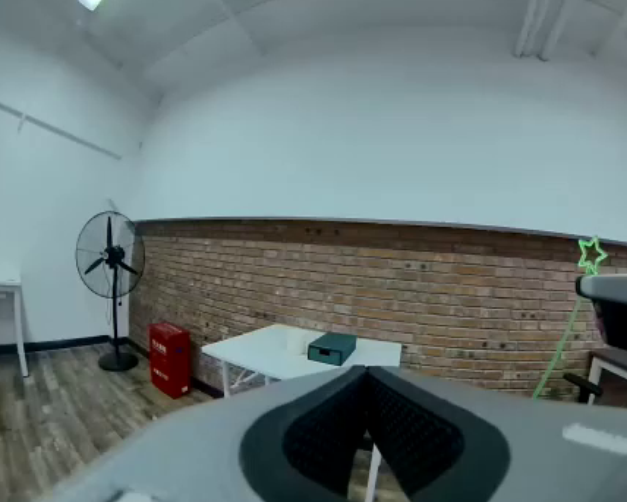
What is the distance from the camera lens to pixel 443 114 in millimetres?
1024

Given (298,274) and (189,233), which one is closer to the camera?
(298,274)

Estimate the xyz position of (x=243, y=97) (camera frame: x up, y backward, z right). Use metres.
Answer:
(1.302, -1.706, -0.635)

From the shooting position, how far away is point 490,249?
3.170 ft

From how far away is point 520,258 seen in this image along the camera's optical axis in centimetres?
88.4

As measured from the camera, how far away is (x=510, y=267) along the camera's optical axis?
2.968ft

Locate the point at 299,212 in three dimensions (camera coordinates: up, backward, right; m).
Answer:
(0.224, -1.309, -0.084)

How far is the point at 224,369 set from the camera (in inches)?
38.18

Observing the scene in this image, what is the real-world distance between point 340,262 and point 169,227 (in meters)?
1.791

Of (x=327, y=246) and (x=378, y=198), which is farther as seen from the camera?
(x=327, y=246)

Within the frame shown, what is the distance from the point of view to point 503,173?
2.816 ft

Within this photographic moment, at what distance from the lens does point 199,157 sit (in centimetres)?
179.8

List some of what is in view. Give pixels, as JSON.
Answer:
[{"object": "star", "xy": [591, 255]}]

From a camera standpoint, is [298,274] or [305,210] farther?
[298,274]

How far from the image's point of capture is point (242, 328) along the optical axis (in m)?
1.554

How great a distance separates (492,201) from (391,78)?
1026mm

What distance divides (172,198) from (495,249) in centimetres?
249.2

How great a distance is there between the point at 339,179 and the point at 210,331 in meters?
1.502
